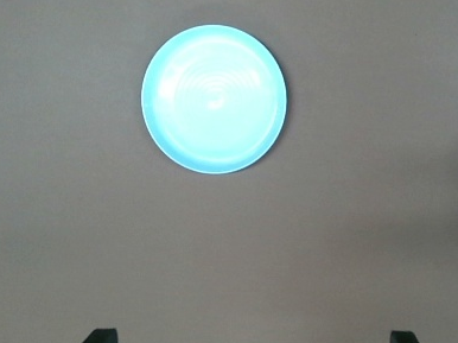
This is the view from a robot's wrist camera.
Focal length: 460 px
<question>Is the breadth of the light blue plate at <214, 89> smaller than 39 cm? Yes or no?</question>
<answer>yes</answer>
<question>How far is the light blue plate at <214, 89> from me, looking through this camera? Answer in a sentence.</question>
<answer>The depth is 58.8 cm.</answer>
